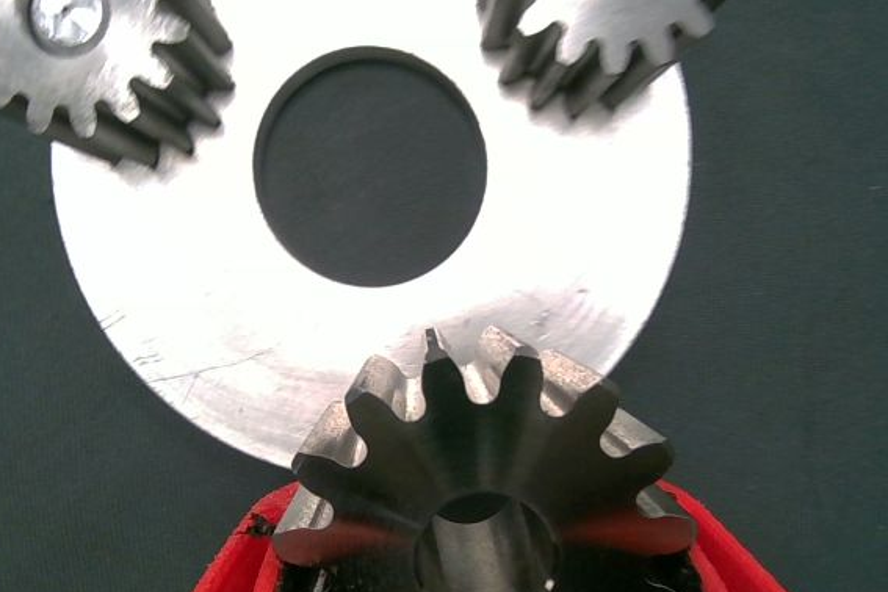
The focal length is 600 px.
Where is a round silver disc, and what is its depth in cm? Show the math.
Pixel: (249, 340)
Edge pixels: (60, 218), (683, 218)
Size in the image = 683 - 60 = 623 px
True size ~ 14.0 cm
Depth = focal length * true size / size in the image = 600 * 14.0 / 623 = 13.5 cm
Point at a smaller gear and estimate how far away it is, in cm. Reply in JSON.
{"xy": [107, 58], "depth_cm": 10.4}
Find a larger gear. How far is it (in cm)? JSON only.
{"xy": [483, 520], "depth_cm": 8.8}
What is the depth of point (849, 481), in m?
0.151
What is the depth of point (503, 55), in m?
0.130
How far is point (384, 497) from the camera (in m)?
0.070
